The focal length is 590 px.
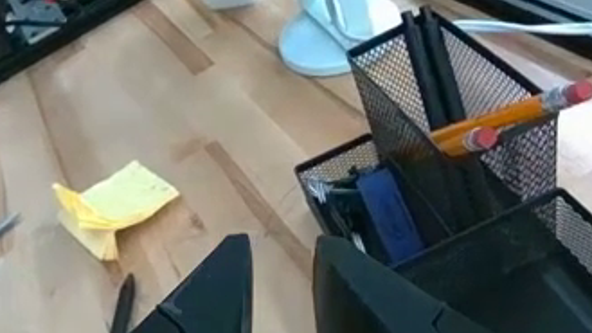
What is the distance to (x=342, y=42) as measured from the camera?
1.546ft

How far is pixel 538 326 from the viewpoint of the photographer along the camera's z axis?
28.9 centimetres

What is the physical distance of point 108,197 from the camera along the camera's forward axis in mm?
438

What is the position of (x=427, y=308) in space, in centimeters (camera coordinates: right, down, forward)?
(1.7, 1.8, 7.8)

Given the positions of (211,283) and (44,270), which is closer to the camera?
(211,283)

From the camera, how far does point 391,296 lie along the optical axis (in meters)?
0.082

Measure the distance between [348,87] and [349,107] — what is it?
2.4 cm

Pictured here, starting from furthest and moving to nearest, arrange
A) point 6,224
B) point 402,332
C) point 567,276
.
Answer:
1. point 6,224
2. point 567,276
3. point 402,332

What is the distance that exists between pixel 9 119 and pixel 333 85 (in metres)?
0.342

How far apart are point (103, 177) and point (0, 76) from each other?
10.66 inches

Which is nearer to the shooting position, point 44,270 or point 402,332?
point 402,332

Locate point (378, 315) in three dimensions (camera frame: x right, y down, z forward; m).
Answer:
(0.010, 0.019, 0.076)

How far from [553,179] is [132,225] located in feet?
0.911

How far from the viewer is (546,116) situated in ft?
0.792

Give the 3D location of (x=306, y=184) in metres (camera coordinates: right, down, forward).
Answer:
(0.005, 0.011, 0.348)

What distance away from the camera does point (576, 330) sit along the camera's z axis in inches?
11.15

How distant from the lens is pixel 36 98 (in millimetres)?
592

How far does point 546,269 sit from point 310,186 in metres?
0.130

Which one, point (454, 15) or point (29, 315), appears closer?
point (29, 315)

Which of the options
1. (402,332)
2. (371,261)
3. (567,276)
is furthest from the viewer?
(567,276)

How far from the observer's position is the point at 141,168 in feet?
1.490

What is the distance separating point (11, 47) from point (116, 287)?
394 mm

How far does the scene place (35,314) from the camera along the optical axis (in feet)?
1.264
